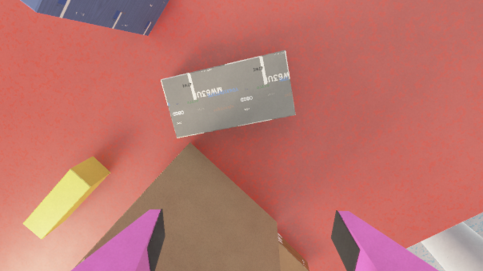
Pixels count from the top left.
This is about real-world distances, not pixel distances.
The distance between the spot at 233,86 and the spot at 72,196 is 0.207 m.
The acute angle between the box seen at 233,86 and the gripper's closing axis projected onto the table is 13 deg.
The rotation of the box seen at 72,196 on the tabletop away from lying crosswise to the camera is 44 deg.
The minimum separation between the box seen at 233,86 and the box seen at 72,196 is 0.106 m.
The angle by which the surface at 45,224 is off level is 0 deg.
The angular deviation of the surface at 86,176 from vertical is 1 deg.
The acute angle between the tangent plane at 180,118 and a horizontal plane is 0 deg.
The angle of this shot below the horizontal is 75 deg.
